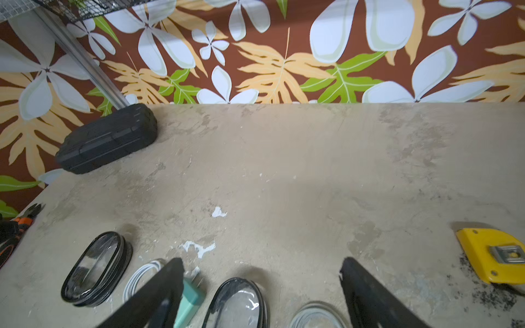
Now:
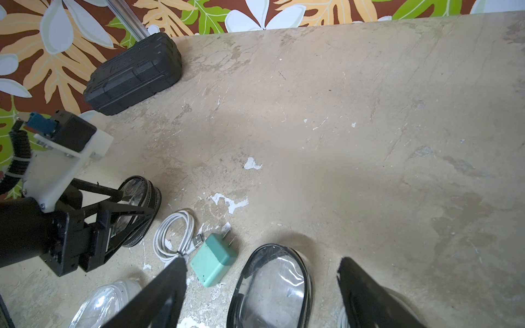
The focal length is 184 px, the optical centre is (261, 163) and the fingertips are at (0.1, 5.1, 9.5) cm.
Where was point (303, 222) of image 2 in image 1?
[260, 257]
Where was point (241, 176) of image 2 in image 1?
[209, 223]
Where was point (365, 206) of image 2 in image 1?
[304, 239]
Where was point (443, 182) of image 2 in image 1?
[352, 216]
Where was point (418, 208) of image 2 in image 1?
[338, 236]
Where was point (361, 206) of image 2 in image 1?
[302, 239]
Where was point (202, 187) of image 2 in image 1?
[174, 236]
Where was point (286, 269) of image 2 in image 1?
[247, 300]
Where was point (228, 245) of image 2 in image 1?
[197, 286]
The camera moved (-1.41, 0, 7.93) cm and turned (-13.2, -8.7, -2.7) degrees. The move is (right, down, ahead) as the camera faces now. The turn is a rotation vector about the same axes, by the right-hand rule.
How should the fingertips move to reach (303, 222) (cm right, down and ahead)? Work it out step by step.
In image 1: (260, 257)
Lens distortion: small
With the camera's turn undone = (260, 257) rotated by (13.2, 8.7, 2.7) degrees = (284, 209)
Shift in x = 284 − 303 = -19 px
Pixels from centre = 284 − 261 = 23 px
Depth = (focal length × move right − pixels from centre × move ahead) / shift = (184 × (-1.41) − 23 × 7.93) / (-19) = (-259.44 − 182.39) / (-19) = -441.83 / (-19) = 23.3 cm
Right of the camera ≈ 5.4 cm
Down from the camera ≈ 6.9 cm
Offset = (right, down, depth) − fingertips = (5.4, 6.9, 23.3) − (0.1, 5.1, 9.5) = (5.3, 1.8, 13.8) cm
Would closing now pinch that exact spot? no
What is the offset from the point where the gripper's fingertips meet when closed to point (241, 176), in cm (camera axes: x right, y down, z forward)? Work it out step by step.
In image 1: (209, 223)
Lens distortion: small
With the camera's turn undone = (209, 223) rotated by (13.2, 8.7, 2.7) degrees = (238, 176)
Shift in x = 238 − 241 = -3 px, too small to triangulate
Estimated depth ≈ 29.5 cm
Right of the camera ≈ -3.1 cm
Down from the camera ≈ 1.9 cm
Offset = (right, down, depth) − fingertips = (-3.1, 1.9, 29.5) − (0.1, 5.1, 9.5) = (-3.2, -3.2, 20.0) cm
Would closing now pinch that exact spot? no
